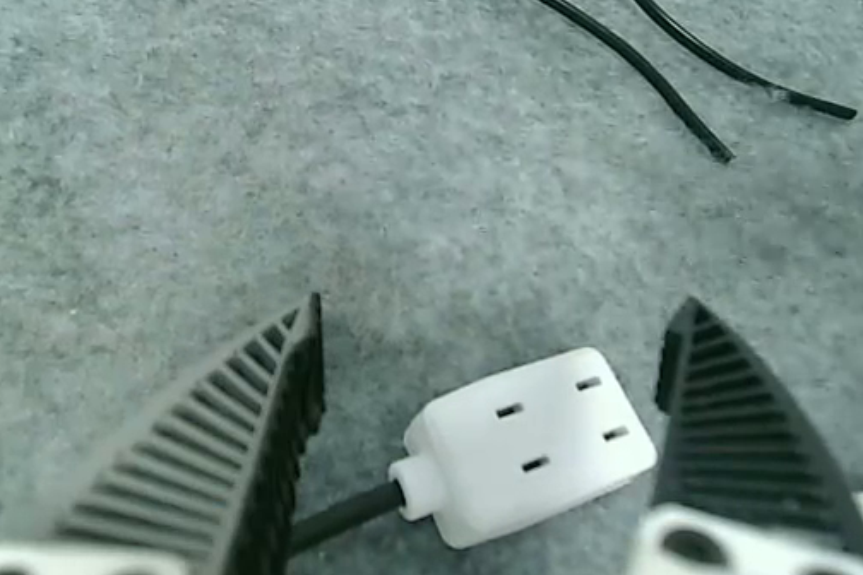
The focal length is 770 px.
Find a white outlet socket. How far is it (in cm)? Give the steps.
Pixel: (533, 445)
Edges: (404, 493), (629, 403)
Span in pixels = √((629 − 404)² + (493 − 403)²) = 242 px
Real span ≈ 5.6 cm
Depth = focal length × real span / span in pixels = 770 × 5.6 / 242 = 17.8 cm
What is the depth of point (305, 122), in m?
0.23
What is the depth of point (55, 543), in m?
0.08
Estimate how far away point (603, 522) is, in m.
0.18
